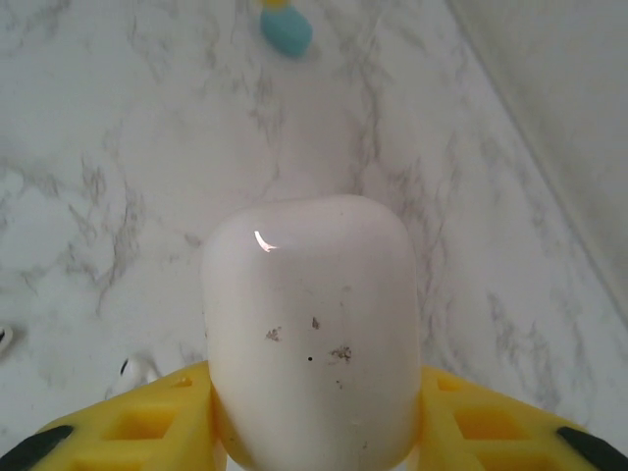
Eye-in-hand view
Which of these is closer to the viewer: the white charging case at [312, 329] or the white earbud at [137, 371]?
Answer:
white charging case
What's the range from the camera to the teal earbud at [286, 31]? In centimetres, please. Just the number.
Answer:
38.7
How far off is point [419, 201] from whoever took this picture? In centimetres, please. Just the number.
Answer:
38.4
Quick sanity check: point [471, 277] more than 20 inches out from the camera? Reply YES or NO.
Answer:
NO.
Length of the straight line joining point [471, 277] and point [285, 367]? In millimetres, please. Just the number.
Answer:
336
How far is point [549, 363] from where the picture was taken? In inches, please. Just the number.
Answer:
14.0
